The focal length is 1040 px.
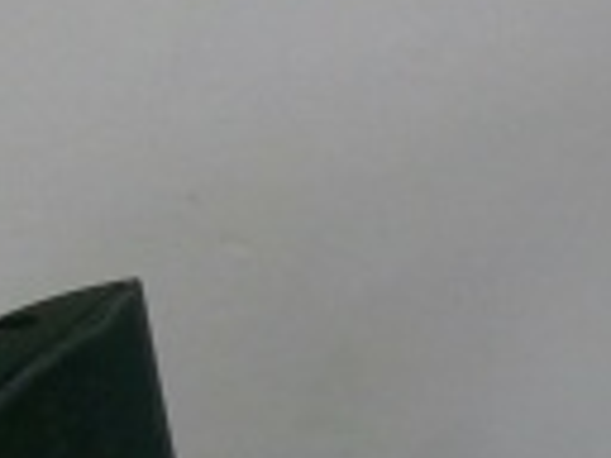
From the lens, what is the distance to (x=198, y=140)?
0.168m

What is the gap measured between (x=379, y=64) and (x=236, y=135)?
0.085ft

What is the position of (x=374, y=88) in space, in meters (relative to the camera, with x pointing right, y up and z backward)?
(0.012, 0.022, -0.171)

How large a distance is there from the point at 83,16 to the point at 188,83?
2.3 centimetres

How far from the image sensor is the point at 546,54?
17.1 centimetres

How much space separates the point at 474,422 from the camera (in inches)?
5.33

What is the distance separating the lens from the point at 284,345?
0.146 metres

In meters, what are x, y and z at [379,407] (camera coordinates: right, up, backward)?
(0.010, -0.024, -0.138)

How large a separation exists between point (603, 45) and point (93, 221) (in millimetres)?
85

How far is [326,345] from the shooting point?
0.145 metres

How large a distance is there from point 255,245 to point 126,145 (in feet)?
0.089

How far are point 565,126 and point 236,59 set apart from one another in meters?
0.053

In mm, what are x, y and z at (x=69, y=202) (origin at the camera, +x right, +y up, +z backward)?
(-32, 3, -164)

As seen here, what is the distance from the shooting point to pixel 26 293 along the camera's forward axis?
0.156m

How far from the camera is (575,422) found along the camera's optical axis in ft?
0.437

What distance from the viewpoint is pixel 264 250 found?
155 millimetres

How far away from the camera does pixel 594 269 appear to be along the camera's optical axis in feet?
0.481
